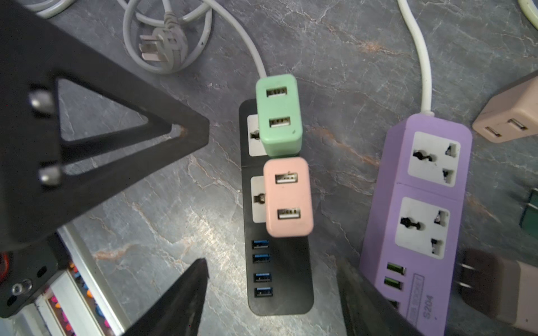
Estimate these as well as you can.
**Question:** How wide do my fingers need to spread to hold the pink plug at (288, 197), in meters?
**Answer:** 0.025m

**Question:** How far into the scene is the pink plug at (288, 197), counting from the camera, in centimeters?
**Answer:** 10.4cm

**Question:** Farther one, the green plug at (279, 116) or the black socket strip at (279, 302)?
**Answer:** The black socket strip

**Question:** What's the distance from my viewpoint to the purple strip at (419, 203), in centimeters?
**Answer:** 14.0cm

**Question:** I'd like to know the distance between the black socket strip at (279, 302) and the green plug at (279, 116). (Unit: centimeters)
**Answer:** 12.4cm

